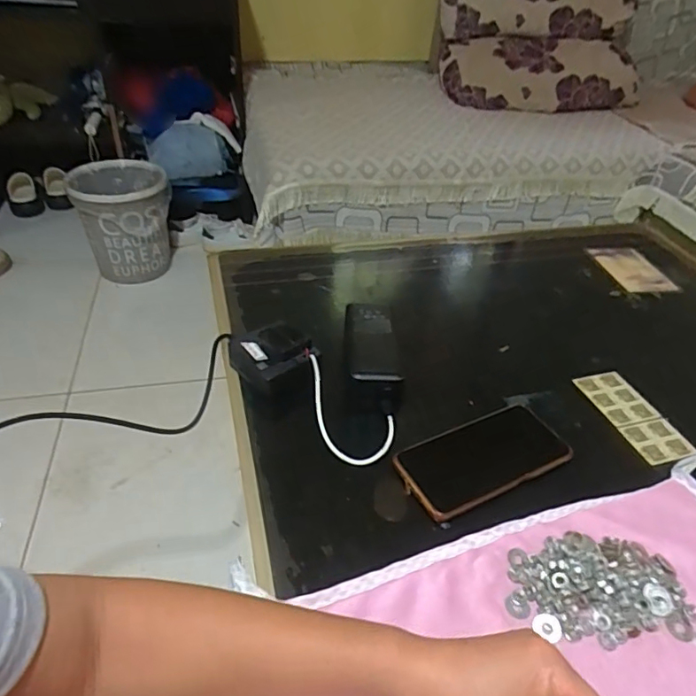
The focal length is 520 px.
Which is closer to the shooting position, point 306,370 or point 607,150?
point 306,370

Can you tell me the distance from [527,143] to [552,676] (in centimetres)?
141.9

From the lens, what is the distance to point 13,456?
3.174 feet

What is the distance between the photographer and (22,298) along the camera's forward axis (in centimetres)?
126.4

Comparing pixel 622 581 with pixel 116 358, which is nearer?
pixel 622 581

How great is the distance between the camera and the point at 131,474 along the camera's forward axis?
956mm

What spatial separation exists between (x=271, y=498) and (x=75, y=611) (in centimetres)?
18.2

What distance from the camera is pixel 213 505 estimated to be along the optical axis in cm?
95.2

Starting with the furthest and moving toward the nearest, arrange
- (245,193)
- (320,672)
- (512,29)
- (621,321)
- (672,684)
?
(512,29), (245,193), (621,321), (672,684), (320,672)

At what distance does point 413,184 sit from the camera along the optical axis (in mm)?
1306

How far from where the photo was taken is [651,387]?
59.3cm

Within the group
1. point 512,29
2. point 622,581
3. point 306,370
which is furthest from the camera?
point 512,29

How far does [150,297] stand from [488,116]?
1106 millimetres

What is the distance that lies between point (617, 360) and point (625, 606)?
1.033 feet

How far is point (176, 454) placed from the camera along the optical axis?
1000 millimetres

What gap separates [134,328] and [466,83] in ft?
3.903

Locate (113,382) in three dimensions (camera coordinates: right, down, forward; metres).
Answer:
(-0.502, 0.073, 1.120)

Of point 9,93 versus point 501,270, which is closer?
point 501,270

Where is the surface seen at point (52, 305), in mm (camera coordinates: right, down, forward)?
(-713, -101, 1261)

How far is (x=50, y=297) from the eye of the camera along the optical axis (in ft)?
4.173

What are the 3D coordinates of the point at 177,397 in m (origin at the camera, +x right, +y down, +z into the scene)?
(-0.361, 0.104, 1.106)

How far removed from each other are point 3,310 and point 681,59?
2368mm

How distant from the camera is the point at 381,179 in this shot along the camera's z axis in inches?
49.13
